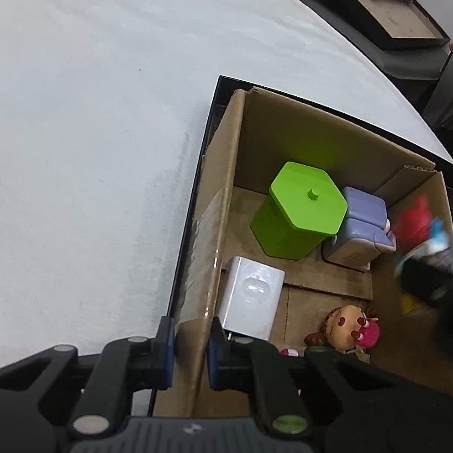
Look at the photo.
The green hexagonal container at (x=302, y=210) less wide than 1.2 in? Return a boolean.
false
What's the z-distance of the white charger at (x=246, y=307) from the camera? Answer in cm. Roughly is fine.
19 cm
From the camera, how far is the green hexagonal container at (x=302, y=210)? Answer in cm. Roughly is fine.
19 cm
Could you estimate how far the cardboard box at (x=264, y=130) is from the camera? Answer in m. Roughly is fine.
0.19 m
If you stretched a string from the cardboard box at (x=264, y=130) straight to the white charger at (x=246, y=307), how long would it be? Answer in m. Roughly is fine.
0.11 m
